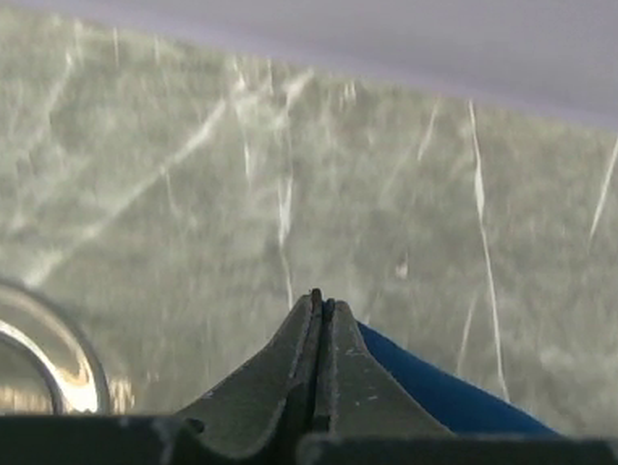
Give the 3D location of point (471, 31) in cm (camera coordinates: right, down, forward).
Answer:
(7.3, -9.0, 28.1)

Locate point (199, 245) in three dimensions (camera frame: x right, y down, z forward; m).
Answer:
(-0.047, 0.006, 0.280)

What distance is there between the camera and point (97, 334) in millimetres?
263

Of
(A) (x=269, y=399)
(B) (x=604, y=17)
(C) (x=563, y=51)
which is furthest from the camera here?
(C) (x=563, y=51)

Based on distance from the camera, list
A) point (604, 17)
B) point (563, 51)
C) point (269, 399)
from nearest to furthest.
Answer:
1. point (269, 399)
2. point (604, 17)
3. point (563, 51)

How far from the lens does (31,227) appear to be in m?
0.268

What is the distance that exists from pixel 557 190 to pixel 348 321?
0.238 metres

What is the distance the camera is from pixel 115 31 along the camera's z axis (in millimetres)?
296

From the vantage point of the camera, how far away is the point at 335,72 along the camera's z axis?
315 mm

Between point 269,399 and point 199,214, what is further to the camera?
point 199,214

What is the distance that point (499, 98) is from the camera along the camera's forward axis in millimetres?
330

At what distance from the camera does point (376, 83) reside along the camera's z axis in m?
0.318

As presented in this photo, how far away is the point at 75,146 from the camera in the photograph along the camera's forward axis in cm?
28.0

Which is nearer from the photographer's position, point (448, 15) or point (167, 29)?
point (448, 15)

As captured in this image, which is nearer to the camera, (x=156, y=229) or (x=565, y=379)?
(x=156, y=229)

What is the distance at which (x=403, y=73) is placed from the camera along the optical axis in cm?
31.8

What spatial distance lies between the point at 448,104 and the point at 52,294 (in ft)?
0.680

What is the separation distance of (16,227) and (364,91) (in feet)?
0.556

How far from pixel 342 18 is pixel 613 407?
22.9cm

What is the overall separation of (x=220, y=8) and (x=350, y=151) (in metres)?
0.087

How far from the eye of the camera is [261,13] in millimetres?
285

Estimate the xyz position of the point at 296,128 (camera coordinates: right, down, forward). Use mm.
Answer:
(-5, -49, 303)

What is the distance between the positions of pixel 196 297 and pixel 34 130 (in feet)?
0.325
